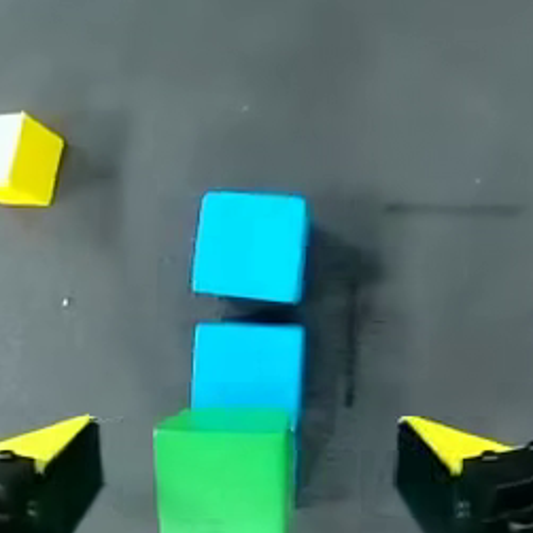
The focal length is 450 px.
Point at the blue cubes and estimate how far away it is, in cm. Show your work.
Pixel: (249, 245)
Edge pixels: (197, 241), (305, 251)
Size in the image = √((305 − 197)² + (251 − 241)²) = 108 px
Actual size ≈ 3.1 cm
Depth = focal length × actual size ÷ size in the image = 450 × 3.1 ÷ 108 = 12.9 cm
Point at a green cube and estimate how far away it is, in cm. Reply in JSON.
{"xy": [228, 478], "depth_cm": 9.1}
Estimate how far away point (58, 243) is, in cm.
17.1
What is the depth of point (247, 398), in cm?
12.3
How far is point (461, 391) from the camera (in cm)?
14.0
